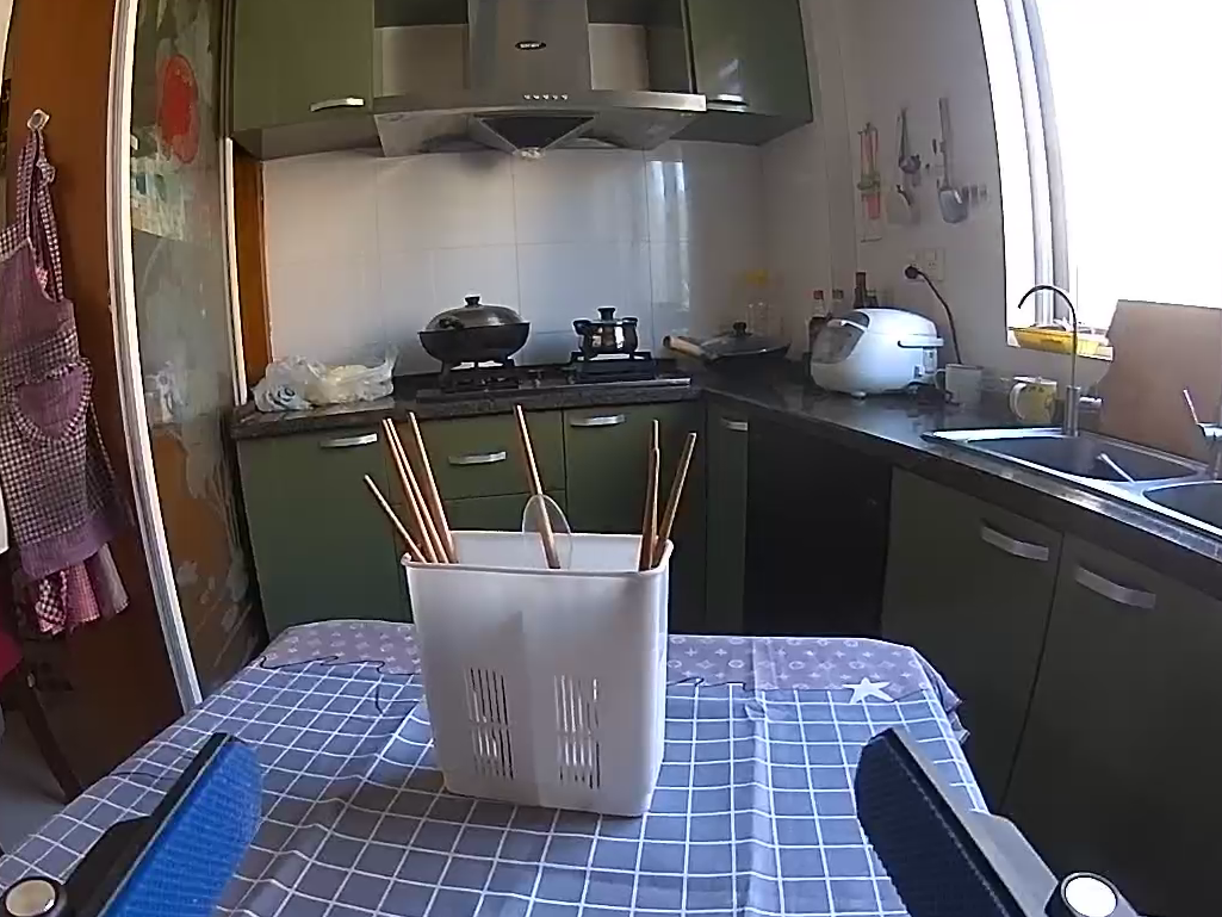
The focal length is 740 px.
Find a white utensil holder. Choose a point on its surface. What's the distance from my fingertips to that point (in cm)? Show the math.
Where the fingertips would meet: pixel (555, 744), depth: about 12.9 cm
White utensil holder: pixel (545, 671), depth: about 39.2 cm
Ahead = object depth - fingertip depth = 39.2 - 12.9 = 26.3 cm
Right of the fingertips: about -0.3 cm
Down from the fingertips: about 3.4 cm
Distance = sqrt(ahead^2 + right^2 + down^2) = sqrt(26.3^2 + (-0.3)^2 + 3.4^2) = 26.5 cm
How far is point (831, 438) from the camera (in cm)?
129.3
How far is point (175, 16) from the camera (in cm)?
126.4
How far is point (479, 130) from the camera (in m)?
1.927
